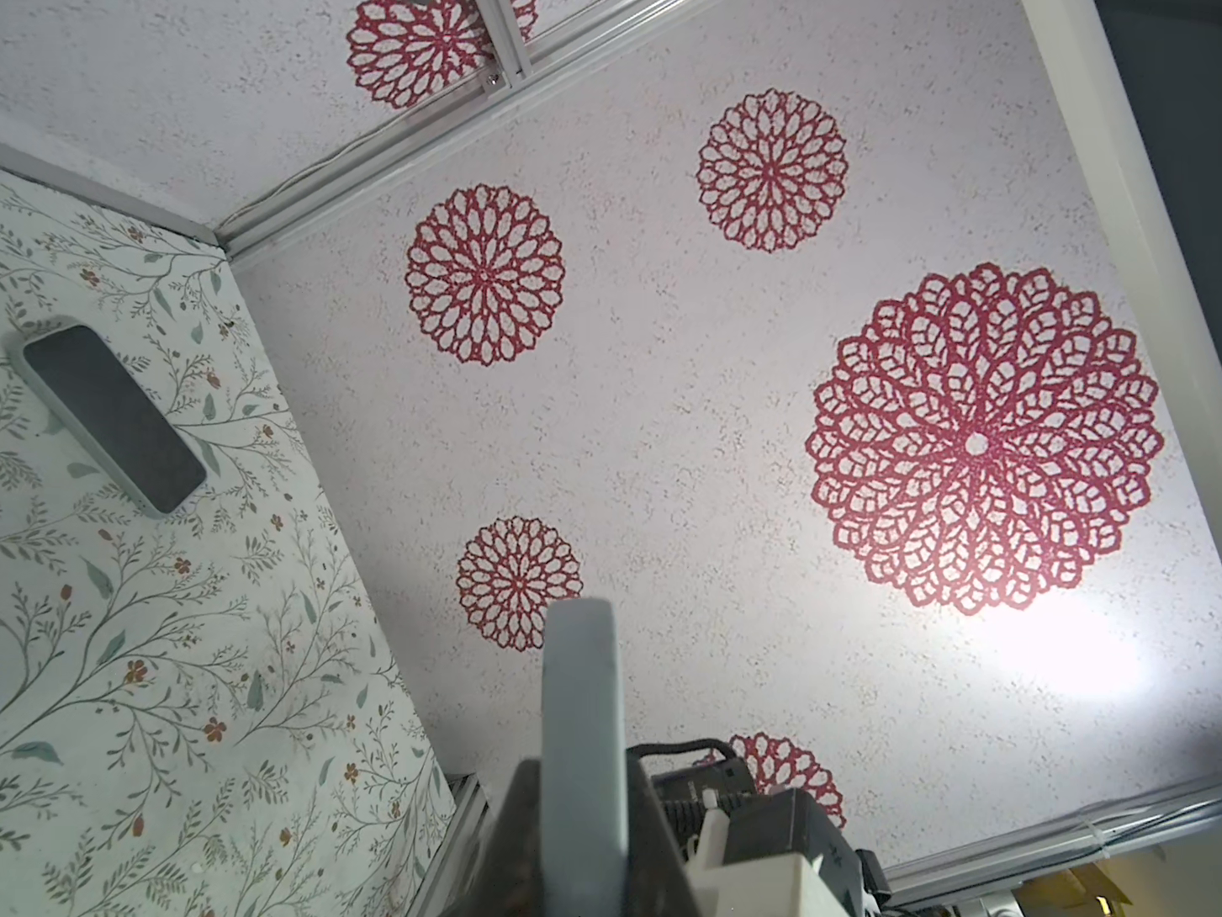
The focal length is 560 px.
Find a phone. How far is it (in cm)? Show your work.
Location: (67, 363)
Edges: (78, 441), (139, 387)
Size in pixels = sqrt((139 - 78)^2 + (441 - 387)^2) = 81 px
Physical size: about 6.5 cm
Distance from the camera = focal length * physical size / size in pixels = 560 * 6.5 / 81 = 44.9 cm
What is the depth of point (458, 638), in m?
0.77
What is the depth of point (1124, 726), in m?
0.68
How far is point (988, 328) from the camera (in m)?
0.66
